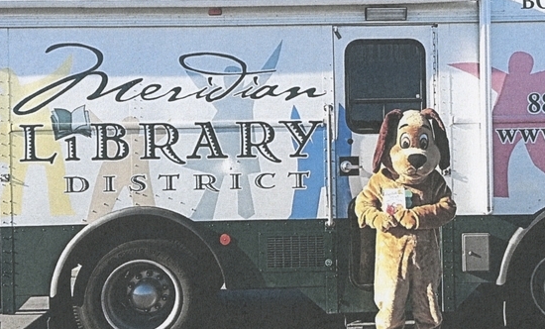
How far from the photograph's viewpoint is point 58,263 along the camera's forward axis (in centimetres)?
558

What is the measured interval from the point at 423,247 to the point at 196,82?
2.06 m

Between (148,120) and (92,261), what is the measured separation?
113 cm

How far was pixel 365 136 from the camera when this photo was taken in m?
5.67

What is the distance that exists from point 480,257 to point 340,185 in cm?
119

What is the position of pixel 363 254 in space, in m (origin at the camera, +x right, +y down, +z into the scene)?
(0.68, 0.67, 5.62)

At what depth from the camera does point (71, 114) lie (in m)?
5.66

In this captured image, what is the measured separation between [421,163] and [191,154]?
5.58ft

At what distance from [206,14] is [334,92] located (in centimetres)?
113

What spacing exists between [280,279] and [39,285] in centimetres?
180

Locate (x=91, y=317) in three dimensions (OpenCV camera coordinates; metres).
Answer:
(-1.35, 1.14, 5.66)

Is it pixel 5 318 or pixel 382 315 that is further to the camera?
pixel 5 318

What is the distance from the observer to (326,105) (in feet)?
18.6

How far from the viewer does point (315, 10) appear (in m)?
5.72

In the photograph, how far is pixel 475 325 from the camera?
6636 mm

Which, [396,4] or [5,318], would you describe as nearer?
[396,4]

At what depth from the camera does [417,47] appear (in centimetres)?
573

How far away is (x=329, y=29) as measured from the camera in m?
5.72

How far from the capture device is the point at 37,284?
18.6ft

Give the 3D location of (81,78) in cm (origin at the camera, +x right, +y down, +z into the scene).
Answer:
(-141, -64, 568)
